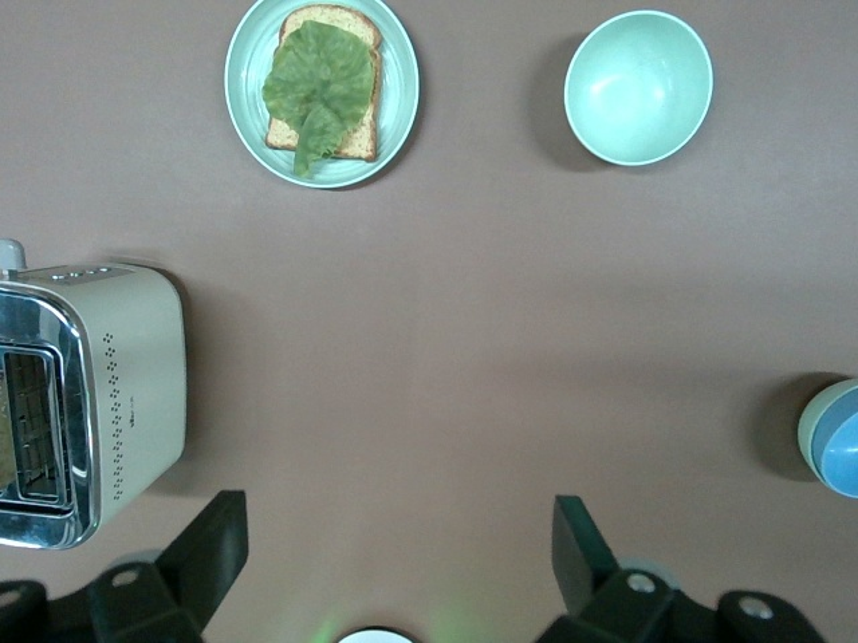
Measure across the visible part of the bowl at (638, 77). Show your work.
Real span ≈ 13.3 cm
Edge pixels: (565, 88), (712, 88)
Span in the image = 712 - 565 = 147 px
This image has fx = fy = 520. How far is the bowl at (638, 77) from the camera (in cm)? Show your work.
Distance from the camera = focal length · real span / span in the image = 520 · 13.3 / 147 = 47.0 cm
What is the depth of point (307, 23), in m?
0.503
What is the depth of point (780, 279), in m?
0.561
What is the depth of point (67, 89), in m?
0.558
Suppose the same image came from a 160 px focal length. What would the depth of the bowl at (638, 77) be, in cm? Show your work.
Distance from the camera = focal length · real span / span in the image = 160 · 13.3 / 147 = 14.5 cm
